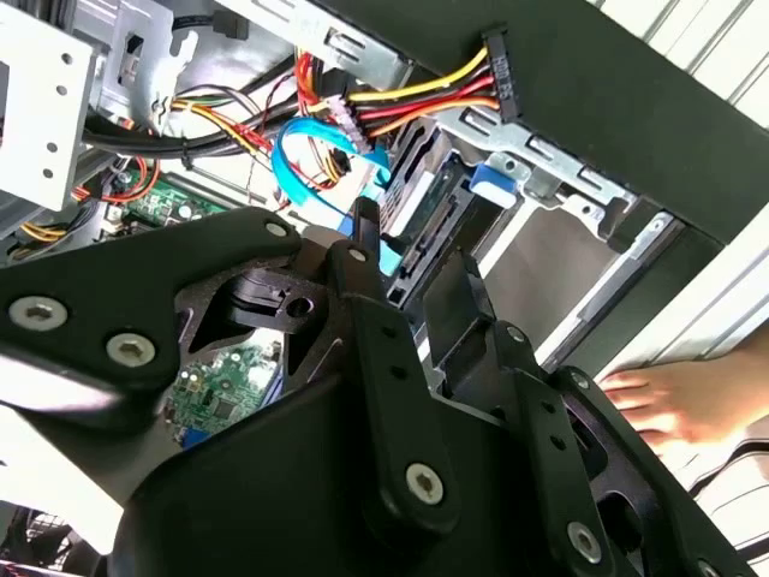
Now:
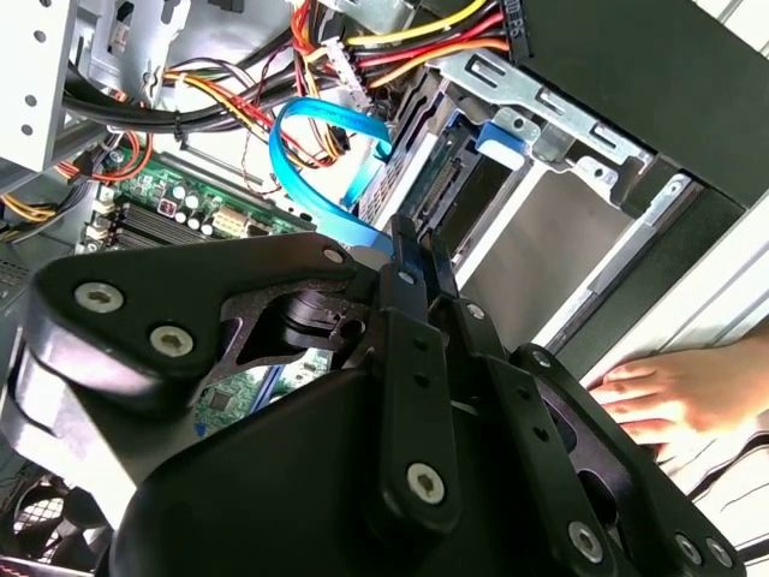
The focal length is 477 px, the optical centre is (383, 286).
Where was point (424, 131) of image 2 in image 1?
[423, 165]
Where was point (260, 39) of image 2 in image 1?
[263, 64]
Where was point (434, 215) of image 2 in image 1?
[431, 248]
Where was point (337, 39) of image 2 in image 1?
[339, 96]
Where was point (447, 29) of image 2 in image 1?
[441, 87]
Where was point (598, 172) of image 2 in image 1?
[586, 209]
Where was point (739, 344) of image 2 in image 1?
[729, 357]
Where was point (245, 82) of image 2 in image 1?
[250, 108]
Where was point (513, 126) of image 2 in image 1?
[505, 168]
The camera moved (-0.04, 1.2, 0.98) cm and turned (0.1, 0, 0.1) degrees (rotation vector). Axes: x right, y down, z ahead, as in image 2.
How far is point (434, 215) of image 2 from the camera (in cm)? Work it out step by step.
Match in image 1: (431, 248)
Lens distortion: small
With the camera's turn undone = (431, 248) rotated by (-0.1, 0, -0.1) degrees = (431, 249)
Disparity in y = 249 - 215 = 34 px
Pixels from centre = 249 - 286 = -37 px
Depth = (focal length × move down - pixels from centre × move ahead) / disparity = (477 × 1.2 - (-37) × 0.98) / 34 = (572.4 - (-36.26)) / 34 = 608.66 / 34 = 17.9 cm
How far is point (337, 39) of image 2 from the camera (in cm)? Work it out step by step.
Match in image 1: (339, 96)
Lens distortion: small
With the camera's turn undone = (339, 96) rotated by (-0.1, 0, -0.1) degrees = (339, 97)
Disparity in y = 97 - 39 = 58 px
Pixels from centre = 97 - 286 = -189 px
Depth = (focal length × move down - pixels from centre × move ahead) / disparity = (477 × 1.2 - (-189) × 0.98) / 58 = (572.4 - (-185.22)) / 58 = 757.62 / 58 = 13.1 cm
